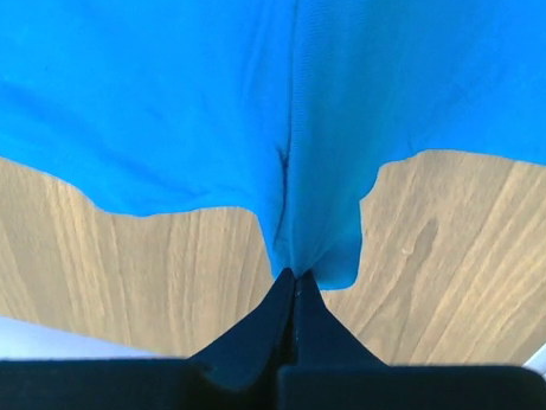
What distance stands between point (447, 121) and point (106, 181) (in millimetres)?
161

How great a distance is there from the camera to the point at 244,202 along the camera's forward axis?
228mm

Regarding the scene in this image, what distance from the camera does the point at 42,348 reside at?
0.376m

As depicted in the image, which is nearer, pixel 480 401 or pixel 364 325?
pixel 480 401

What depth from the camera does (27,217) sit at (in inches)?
10.80

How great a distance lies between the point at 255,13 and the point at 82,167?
116 mm

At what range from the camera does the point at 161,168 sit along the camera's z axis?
0.732 ft

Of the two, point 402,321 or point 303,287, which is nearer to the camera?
point 303,287

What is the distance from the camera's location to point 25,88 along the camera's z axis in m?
0.211

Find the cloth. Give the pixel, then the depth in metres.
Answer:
(289, 72), 0.177 metres

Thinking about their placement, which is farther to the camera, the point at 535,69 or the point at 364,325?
the point at 364,325

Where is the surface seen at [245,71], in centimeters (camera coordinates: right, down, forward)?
(-1.0, -5.2, 18.4)

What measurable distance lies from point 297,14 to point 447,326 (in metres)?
0.199

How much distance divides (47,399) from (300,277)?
10.4 centimetres

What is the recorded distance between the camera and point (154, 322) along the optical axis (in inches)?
12.65

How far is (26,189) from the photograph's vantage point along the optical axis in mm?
259

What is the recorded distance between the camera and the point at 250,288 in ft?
0.914

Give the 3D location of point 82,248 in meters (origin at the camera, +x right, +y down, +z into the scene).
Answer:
(-0.112, 0.026, 0.283)
